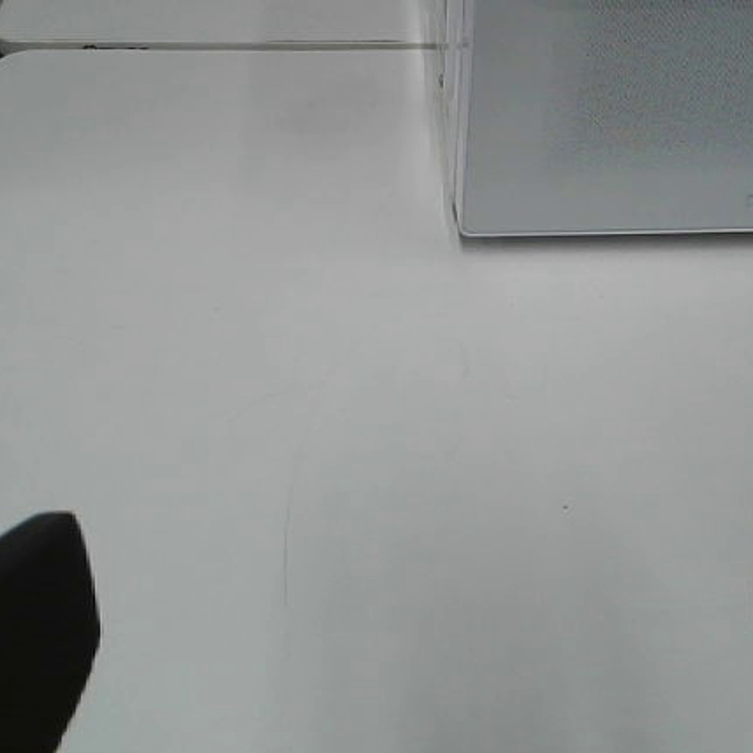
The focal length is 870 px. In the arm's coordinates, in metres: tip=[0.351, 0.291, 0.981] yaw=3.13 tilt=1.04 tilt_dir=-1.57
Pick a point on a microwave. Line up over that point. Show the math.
Microwave: at (600, 115)
Spot straight below the gripper: below the image
Gap right in the image ≈ 0.091 m
Gap up in the image ≈ 0.357 m
Image right, in the arm's axes = (cos(yaw), sin(yaw)) = (cos(3.13), sin(3.13)) = (-1.000, 0.012)
Image up, in the arm's axes = (-sin(yaw), cos(yaw)) = (-0.012, -1.000)
Move = gap right * image right + gap up * image up = 0.091 * (-1.000, 0.012) + 0.357 * (-0.012, -1.000) = (-0.095, -0.356) m
Target = tip + move = (0.351, 0.291) + (-0.095, -0.356) = (0.256, -0.065) m
Distance to move = sqrt((-0.095)^2 + (-0.356)^2) = 0.368 m
Lined up already (within 0.02 m)? 0.368 >= 0.02, so no
